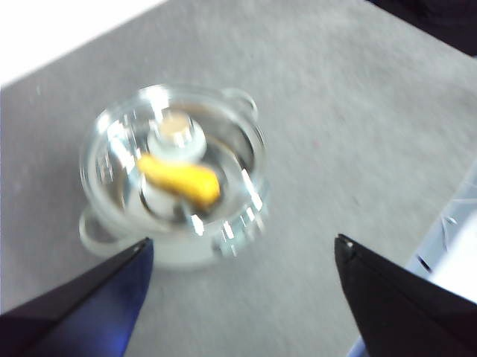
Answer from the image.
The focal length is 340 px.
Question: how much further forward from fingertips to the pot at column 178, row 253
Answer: approximately 26.0 centimetres

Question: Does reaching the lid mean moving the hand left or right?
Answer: left

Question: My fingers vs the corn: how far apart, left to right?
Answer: left 8.8 centimetres

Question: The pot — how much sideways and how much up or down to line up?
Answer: left 8.4 centimetres / down 17.0 centimetres

